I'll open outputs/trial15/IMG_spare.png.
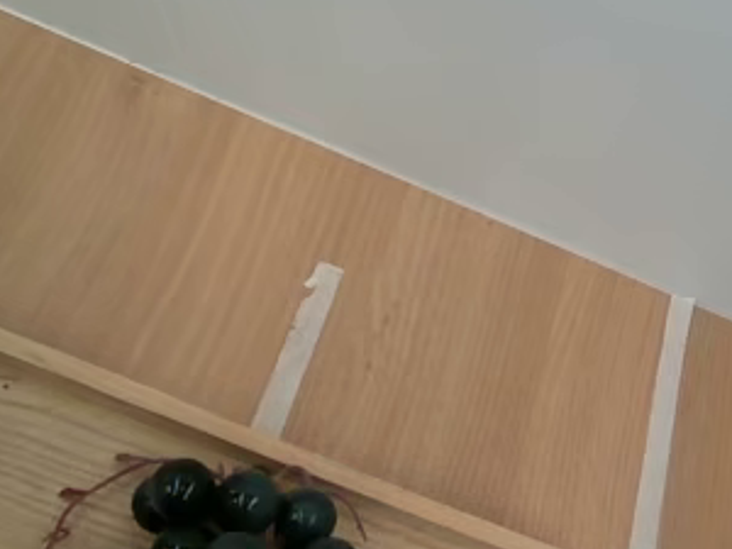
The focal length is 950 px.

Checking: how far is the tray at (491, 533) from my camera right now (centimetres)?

35

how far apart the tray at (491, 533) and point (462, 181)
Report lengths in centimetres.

17

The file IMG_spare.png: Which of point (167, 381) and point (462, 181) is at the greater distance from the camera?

point (462, 181)

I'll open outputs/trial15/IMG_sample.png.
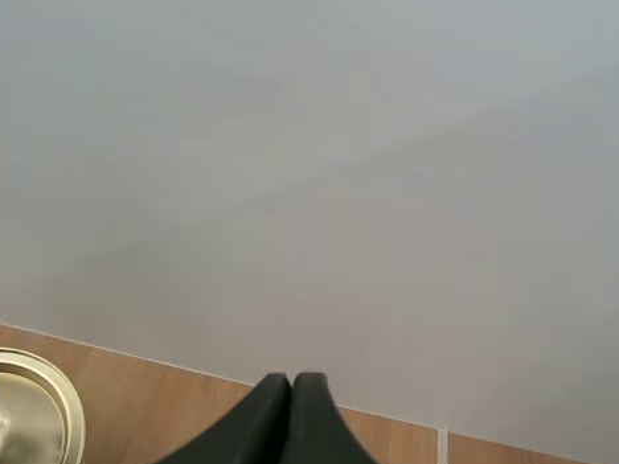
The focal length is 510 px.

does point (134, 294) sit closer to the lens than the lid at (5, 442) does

No

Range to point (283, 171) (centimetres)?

41

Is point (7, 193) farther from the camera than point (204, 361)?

No

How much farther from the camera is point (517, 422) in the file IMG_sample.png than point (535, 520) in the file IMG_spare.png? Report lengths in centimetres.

16

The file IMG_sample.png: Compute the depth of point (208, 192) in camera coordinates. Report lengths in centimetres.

43

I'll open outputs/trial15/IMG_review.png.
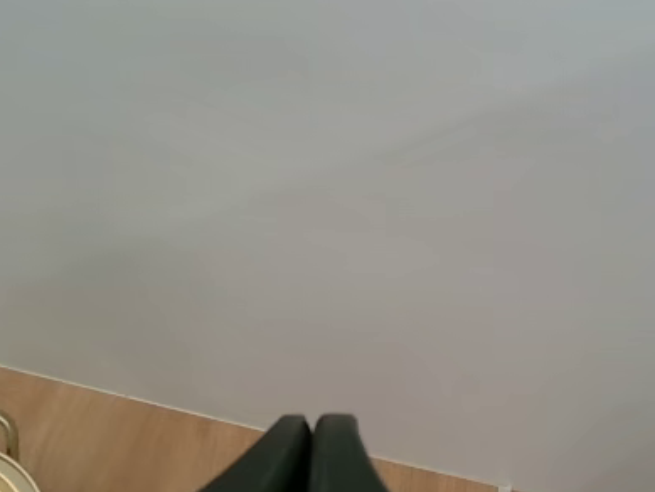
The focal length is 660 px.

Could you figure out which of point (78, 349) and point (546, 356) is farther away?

point (78, 349)

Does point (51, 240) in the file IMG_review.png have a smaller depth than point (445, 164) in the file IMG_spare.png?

No

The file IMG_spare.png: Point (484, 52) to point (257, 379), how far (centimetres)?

16

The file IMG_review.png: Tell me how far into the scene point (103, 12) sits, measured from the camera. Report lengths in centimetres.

38

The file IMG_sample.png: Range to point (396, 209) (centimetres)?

41

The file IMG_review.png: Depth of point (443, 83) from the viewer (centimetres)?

36

